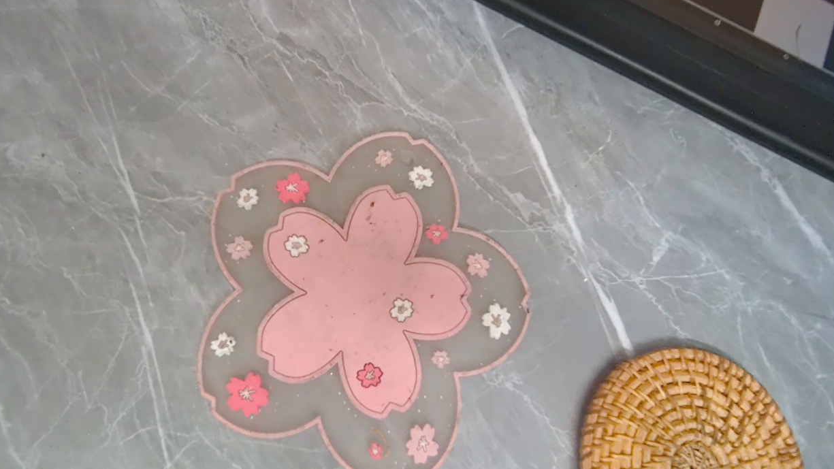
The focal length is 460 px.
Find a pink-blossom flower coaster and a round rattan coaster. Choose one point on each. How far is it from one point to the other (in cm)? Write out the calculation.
Pink-blossom flower coaster: at (374, 306), depth ≈ 21.4 cm
Round rattan coaster: at (692, 465), depth ≈ 20.7 cm
Difference across the image ≈ 15.9 cm
Depth difference = 21.4 - 20.7 = 0.7 cm
Straight-line distance = √(difference across the image² + depth difference²) = √(15.9² + 0.7²) = 15.9 cm
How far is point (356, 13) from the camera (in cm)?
24.5
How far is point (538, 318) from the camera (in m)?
0.220
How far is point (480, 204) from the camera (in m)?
0.230
